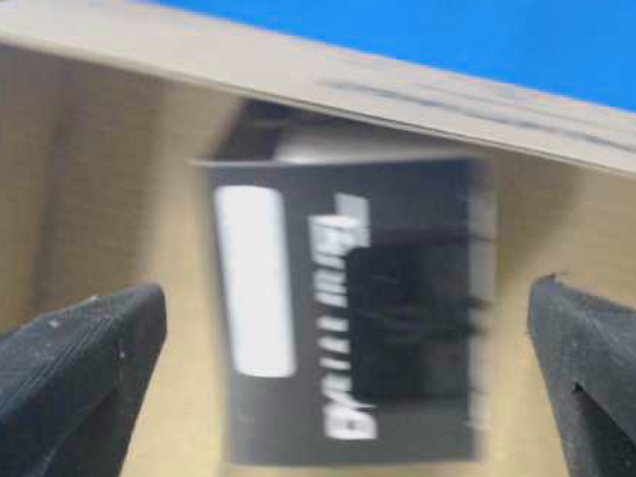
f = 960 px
Straight-line distance, the tan floor located at (31, 184) to the box located at (346, 310): 80 mm.
When the tan floor located at (31, 184) and the box located at (346, 310) are compared by camera distance, the farther is the tan floor.
With the spot at (457, 396) set to zero depth, the spot at (237, 0) sits at 34 mm.
Seen from the camera, the spot at (343, 414) lies at a depth of 178 mm.
In this image, the depth of the spot at (502, 405) is roughly 230 mm.
The segment joining the spot at (457, 396) and the spot at (343, 414) has a length of 21 mm.
Straight-line distance, the spot at (502, 405) to the spot at (237, 0): 112 mm.
The straight-line distance between the spot at (469, 414) and the spot at (426, 437) is 9 mm.
